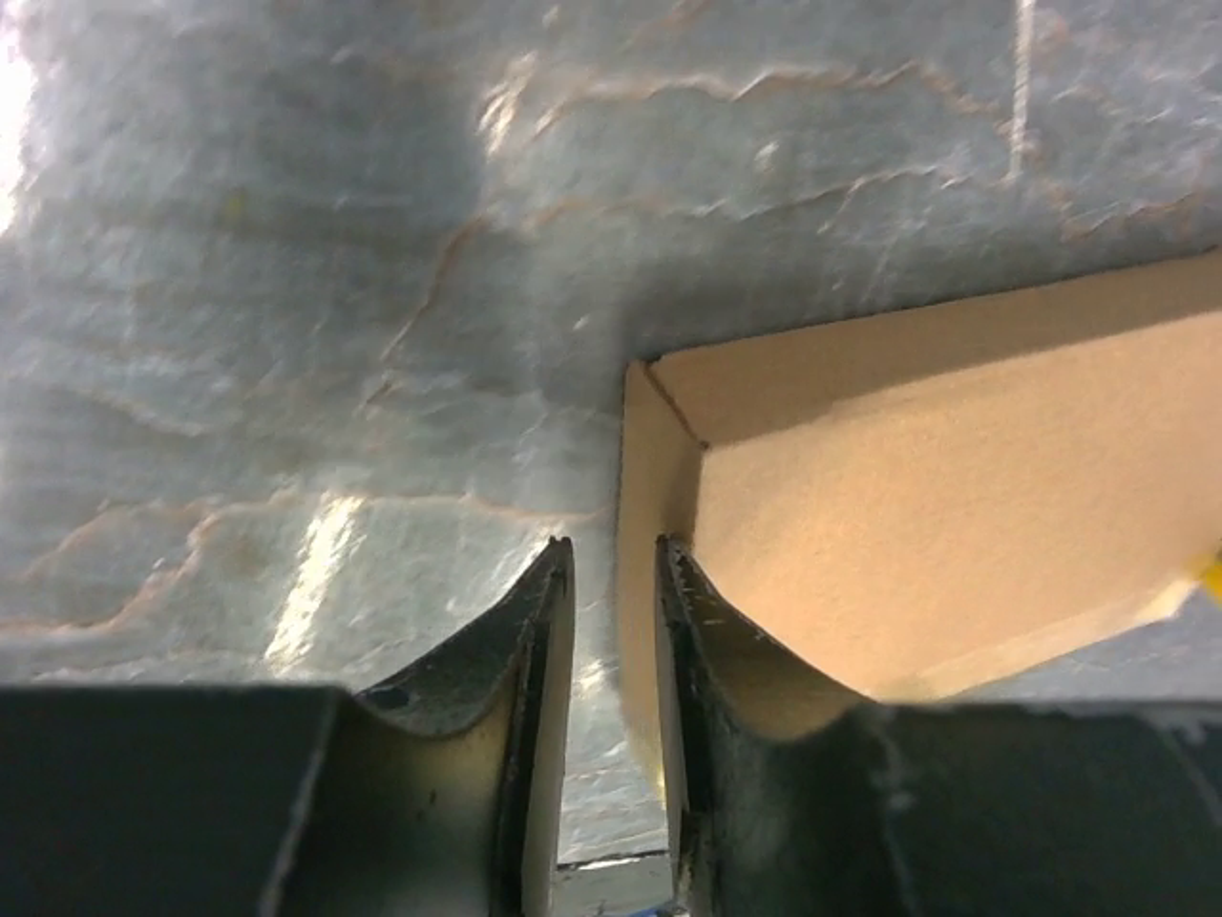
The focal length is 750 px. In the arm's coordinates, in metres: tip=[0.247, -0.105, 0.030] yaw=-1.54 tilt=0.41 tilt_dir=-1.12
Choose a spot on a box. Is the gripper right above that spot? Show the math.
Box: pixel (951, 495)
Where the gripper would land: (571, 483)
Error right in the image ≈ 0.079 m
Error up in the image ≈ -0.003 m
Image right, in the arm's axes = (cos(yaw), sin(yaw)) = (cos(-1.54), sin(-1.54)) = (0.031, -1.000)
Image up, in the arm's axes = (-sin(yaw), cos(yaw)) = (1.000, 0.031)
Move = error right × image right + error up × image up = 0.079 × (0.031, -1.000) + (-0.003) × (1.000, 0.031) = (-0.001, -0.079) m
New position = tip + move = (0.247, -0.105) + (-0.001, -0.079) = (0.246, -0.184) m
Length of the move = √((-0.001)² + (-0.079)²) = 0.079 m
Lined up (within 0.02 m)? 0.079 ≥ 0.02, so no
